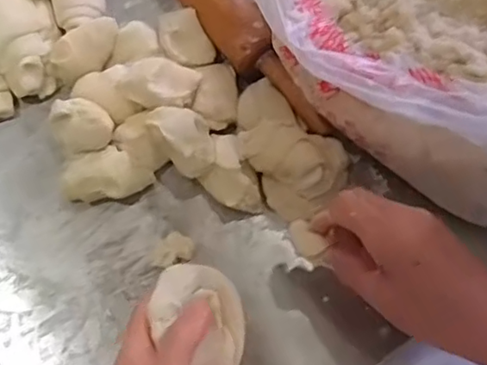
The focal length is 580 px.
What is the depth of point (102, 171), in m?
0.45
